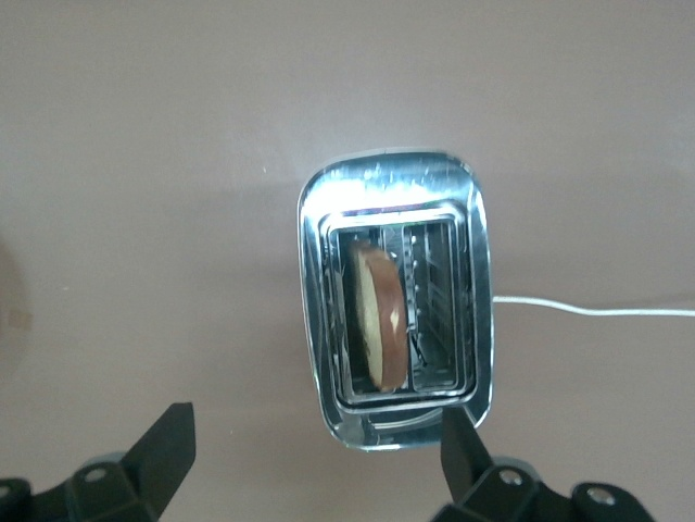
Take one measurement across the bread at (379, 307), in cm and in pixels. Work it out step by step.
True size ≈ 11.1 cm
Endpoints: (370, 245), (393, 388)
Size in the image = sqrt((393 - 370)^2 + (388 - 245)^2) = 145 px
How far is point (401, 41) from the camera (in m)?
0.49
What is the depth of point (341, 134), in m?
0.50
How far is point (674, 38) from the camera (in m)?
0.49
